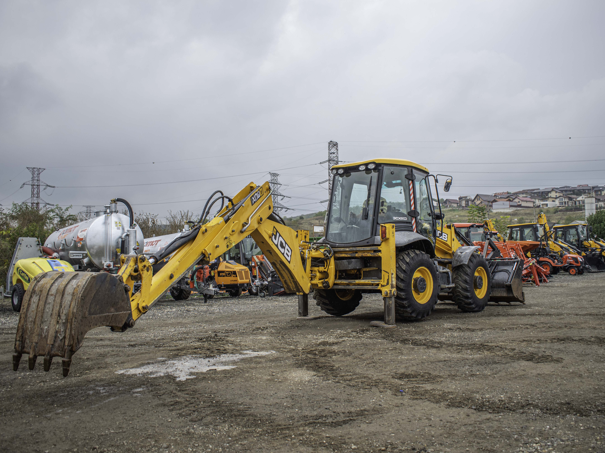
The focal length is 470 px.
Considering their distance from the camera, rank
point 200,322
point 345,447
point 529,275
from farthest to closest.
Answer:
point 529,275, point 200,322, point 345,447

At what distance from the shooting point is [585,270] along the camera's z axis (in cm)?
2384

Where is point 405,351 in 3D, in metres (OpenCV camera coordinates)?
(1.22, 1.48, 5.53)

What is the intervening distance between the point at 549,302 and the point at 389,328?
5716mm

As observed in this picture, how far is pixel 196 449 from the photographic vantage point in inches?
113

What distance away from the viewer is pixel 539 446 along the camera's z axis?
2787 mm

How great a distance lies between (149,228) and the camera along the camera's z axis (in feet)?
89.6

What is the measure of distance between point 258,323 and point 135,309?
3744mm

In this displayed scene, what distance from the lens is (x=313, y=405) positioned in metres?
3.66

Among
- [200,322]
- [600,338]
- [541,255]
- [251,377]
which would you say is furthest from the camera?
[541,255]

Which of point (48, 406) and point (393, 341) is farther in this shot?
point (393, 341)

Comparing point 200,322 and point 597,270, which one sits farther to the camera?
point 597,270

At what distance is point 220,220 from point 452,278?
5132 mm

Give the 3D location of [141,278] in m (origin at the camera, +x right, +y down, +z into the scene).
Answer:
(-1.63, 0.53, 4.79)

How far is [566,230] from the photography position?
86.0ft

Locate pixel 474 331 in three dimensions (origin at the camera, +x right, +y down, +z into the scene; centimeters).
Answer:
(252, 154, 680)

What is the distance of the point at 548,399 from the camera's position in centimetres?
362

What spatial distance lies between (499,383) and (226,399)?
236 centimetres

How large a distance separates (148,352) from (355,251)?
11.4 ft

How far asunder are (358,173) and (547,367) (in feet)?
14.5

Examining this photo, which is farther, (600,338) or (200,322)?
(200,322)

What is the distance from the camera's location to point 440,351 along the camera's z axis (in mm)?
5459

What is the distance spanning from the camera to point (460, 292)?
28.9 ft
